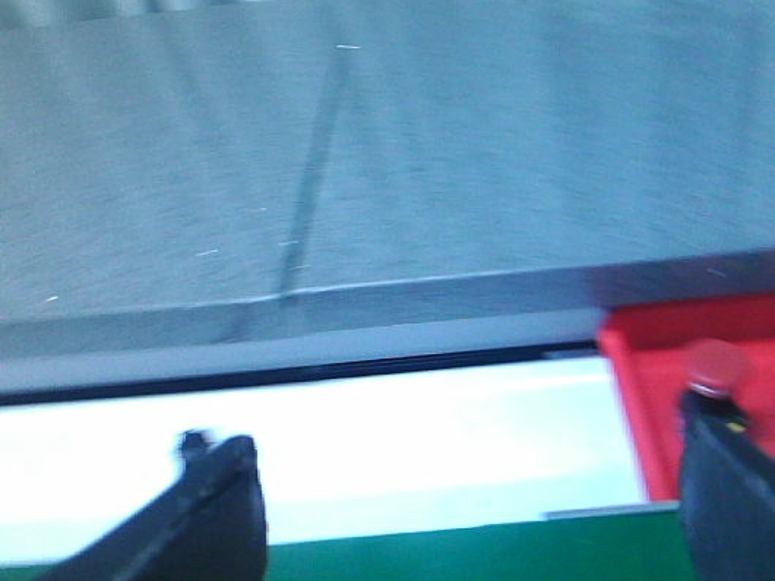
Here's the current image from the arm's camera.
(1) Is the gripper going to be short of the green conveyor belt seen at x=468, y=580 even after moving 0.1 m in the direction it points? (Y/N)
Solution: Y
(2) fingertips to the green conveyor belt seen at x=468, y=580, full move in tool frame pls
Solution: left by 0.002 m, down by 0.179 m, forward by 0.173 m
